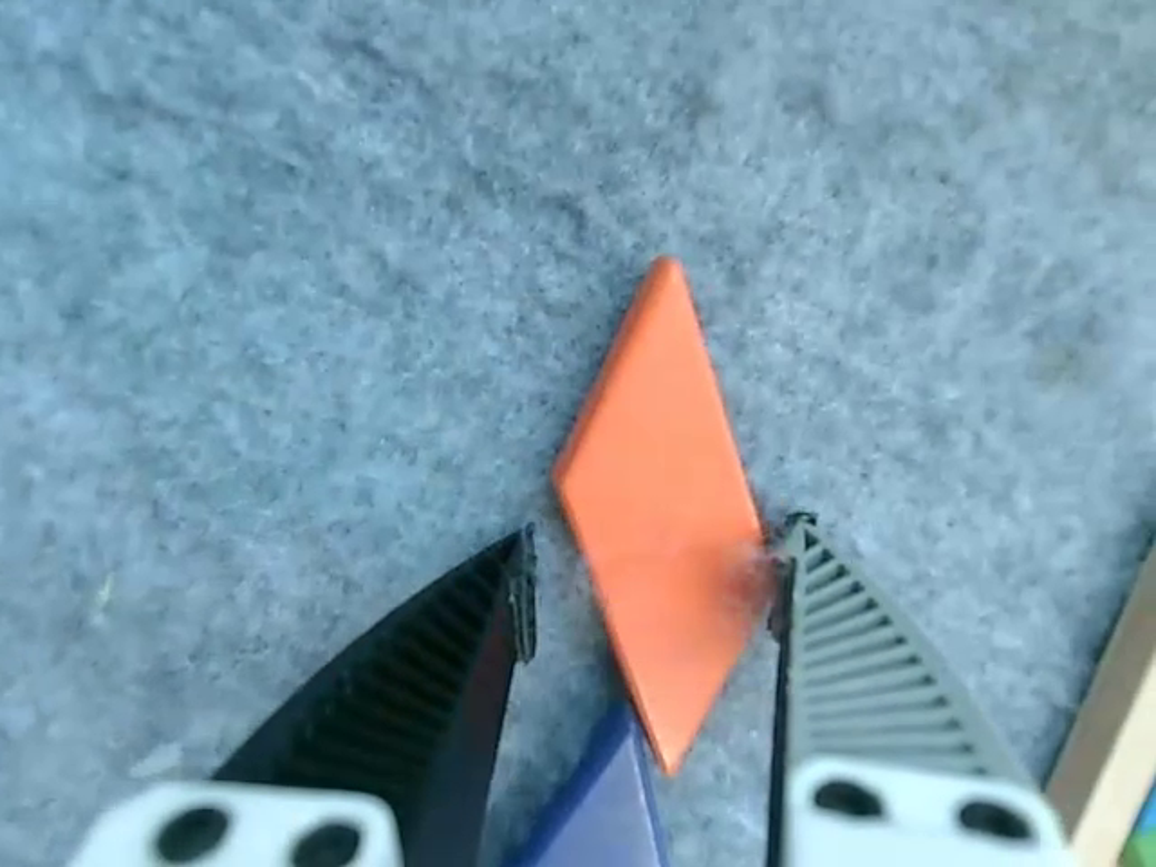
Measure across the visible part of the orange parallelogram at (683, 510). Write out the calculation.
Real size ≈ 2.5 cm
Opposite edges: (575, 544), (749, 490)
Apparent size = √((749 - 575)² + (544 - 490)²) = 182 px
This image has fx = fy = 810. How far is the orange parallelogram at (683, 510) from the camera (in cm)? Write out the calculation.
Distance from the camera = focal length × real size / apparent size = 810 × 2.5 / 182 = 11.1 cm
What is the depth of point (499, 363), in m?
0.115
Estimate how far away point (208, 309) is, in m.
0.111
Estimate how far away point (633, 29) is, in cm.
10.8
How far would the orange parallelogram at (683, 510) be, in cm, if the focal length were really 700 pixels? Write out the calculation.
Distance from the camera = focal length × real size / apparent size = 700 × 2.5 / 182 = 9.6 cm
